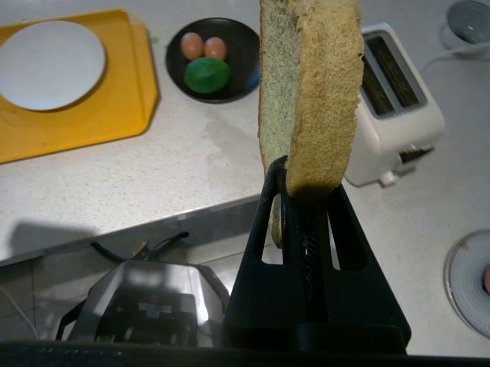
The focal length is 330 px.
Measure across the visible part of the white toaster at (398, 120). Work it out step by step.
Real size ≈ 21.3 cm
Edges: (391, 184), (406, 53)
Size in the image = √((406 - 391)² + (184 - 53)²) = 132 px
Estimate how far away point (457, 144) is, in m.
0.659
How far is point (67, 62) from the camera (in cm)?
64.9
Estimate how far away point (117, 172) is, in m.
0.597
